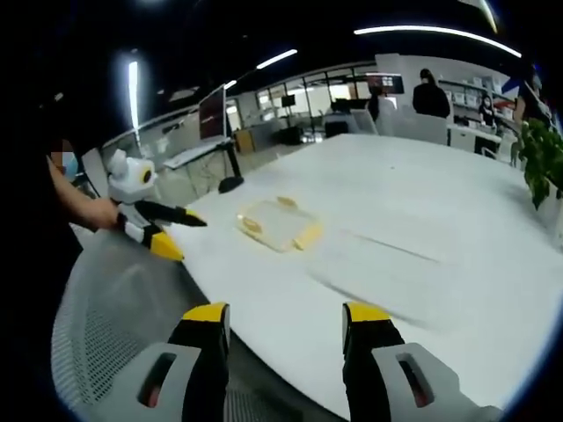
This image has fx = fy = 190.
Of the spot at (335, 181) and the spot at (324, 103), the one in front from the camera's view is the spot at (335, 181).
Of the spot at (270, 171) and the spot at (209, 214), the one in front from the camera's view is the spot at (209, 214).
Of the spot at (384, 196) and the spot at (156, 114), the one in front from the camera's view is the spot at (384, 196).
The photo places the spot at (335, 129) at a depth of 3.861 m.
